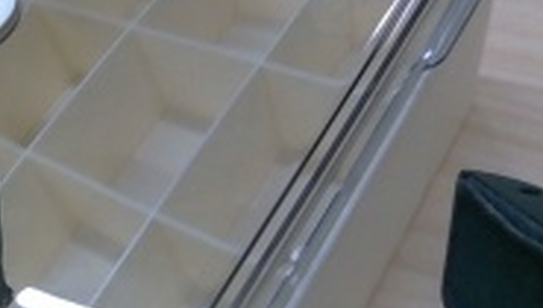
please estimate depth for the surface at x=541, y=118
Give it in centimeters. roughly 24.1cm
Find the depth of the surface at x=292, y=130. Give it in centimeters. roughly 23.2cm
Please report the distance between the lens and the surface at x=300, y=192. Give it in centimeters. roughly 13.9cm
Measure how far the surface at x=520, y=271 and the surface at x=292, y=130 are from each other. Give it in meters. roughly 0.150m
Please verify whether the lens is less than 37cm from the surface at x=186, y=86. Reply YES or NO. YES
